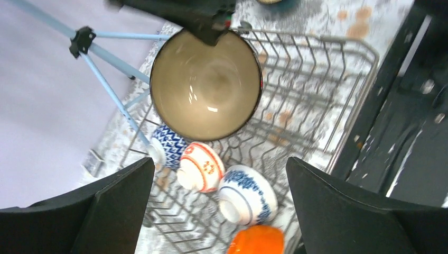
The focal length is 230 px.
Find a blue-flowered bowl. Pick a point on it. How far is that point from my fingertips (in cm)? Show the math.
Where the fingertips would meet: at (221, 158), depth ≈ 14.9 cm
Blue-flowered bowl: at (248, 198), depth ≈ 36.4 cm
Forward = object depth − fingertip depth = 36.4 − 14.9 = 21.5 cm
Right of the fingertips ≈ 3.9 cm
Down from the fingertips ≈ 9.2 cm
Total distance = √(forward² + right² + down²) = √(21.5² + 3.9² + 9.2²) = 23.7 cm
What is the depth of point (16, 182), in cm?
66.8
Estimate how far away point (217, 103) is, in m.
0.298
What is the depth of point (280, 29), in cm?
54.7
